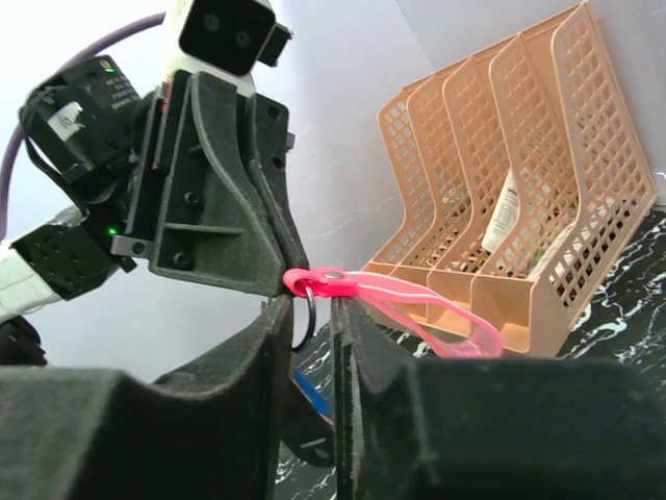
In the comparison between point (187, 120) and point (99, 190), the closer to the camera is point (187, 120).
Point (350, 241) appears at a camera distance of 83.5cm.
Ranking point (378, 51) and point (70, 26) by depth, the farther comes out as point (378, 51).
